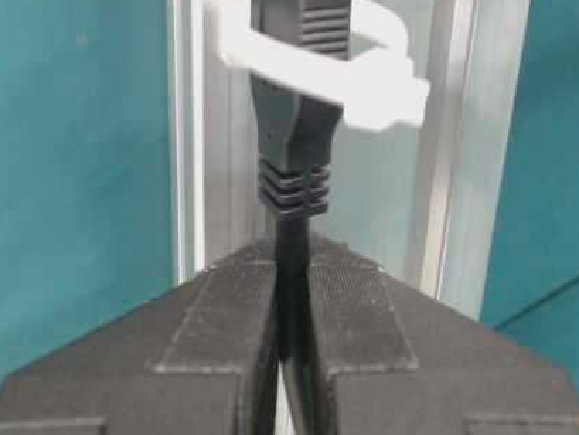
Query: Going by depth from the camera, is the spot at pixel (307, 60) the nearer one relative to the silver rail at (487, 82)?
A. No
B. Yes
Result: B. Yes
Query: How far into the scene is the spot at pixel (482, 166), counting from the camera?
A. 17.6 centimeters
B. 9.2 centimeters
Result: A. 17.6 centimeters
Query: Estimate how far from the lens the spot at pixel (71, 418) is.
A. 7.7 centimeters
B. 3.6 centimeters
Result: A. 7.7 centimeters
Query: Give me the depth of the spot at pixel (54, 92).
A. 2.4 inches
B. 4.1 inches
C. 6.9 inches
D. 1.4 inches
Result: C. 6.9 inches
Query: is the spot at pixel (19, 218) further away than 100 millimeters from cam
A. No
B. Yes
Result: B. Yes
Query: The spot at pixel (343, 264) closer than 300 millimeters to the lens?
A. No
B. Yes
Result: B. Yes
